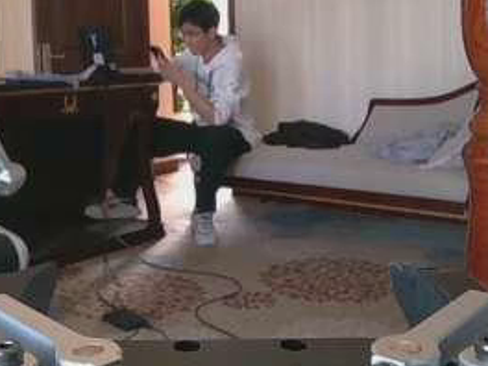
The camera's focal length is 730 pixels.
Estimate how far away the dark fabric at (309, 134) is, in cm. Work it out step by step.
Real size: about 42.9 cm
Edges: (273, 131), (348, 138)
Size in pixels = sqrt((348 - 273)^2 + (138 - 131)^2) = 75 px
Distance = focal length * real size / size in pixels = 730 * 42.9 / 75 = 417.6 cm
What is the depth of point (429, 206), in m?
3.087
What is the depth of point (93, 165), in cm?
338.4
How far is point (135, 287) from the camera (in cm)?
286.5
